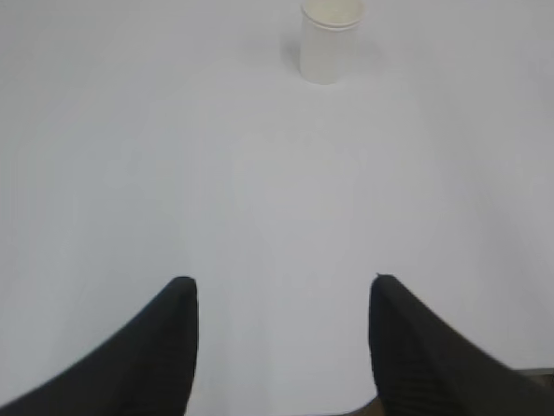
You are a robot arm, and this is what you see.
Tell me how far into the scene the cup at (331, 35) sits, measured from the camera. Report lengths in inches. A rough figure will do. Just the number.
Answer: 19
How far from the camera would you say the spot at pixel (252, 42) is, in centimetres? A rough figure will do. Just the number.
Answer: 58
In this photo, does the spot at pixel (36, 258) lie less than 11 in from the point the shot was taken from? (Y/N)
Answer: N.
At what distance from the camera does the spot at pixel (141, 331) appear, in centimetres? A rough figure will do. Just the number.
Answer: 10
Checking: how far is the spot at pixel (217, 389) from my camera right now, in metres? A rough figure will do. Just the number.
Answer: 0.33
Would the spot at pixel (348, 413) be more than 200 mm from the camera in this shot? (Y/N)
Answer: Y.
